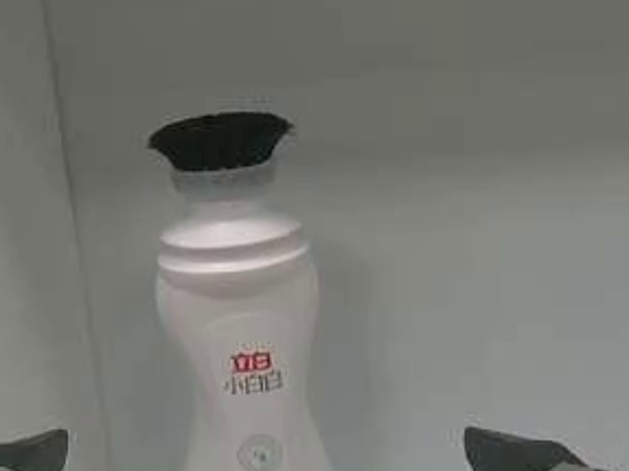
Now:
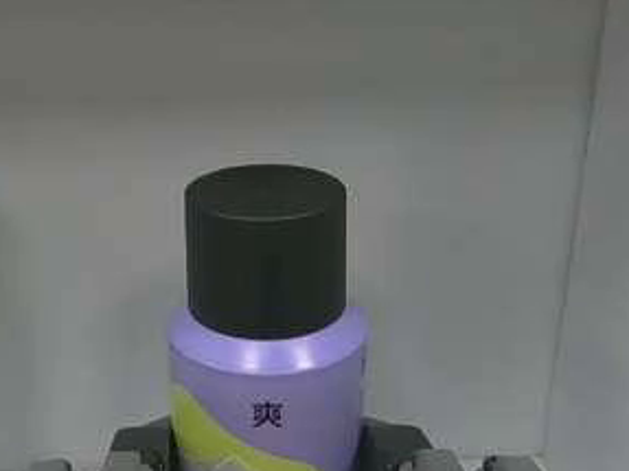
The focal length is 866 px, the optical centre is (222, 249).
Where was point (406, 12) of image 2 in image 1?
out of view
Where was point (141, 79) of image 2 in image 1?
[495, 130]
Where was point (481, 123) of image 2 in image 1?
out of view
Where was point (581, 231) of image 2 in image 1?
out of view
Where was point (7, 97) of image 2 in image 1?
[370, 152]
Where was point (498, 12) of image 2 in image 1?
out of view
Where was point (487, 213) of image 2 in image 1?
out of view
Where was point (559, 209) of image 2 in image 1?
out of view
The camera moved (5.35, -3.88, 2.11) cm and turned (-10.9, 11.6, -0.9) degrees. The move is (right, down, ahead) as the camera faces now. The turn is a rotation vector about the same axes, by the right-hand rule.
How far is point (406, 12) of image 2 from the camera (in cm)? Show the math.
Match in image 1: out of view, so can't triangulate
Estimated depth: about 23.7 cm
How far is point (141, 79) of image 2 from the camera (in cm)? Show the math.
Match in image 1: (495, 130)
Lens distortion: small
Without the rotation = (495, 130) rotated by (10.9, -11.6, 0.9) degrees = (322, -33)
Parallax in x = 322 - 141 = 181 px
Pixels from centre = 322 - 222 = 100 px
Depth = (focal length * move right - pixels from centre * move ahead) / parallax = (866 * 5.35 - 100 * 2.11) / 181 = (4633.1 - 211) / 181 = 4422.1 / 181 = 24.4 cm
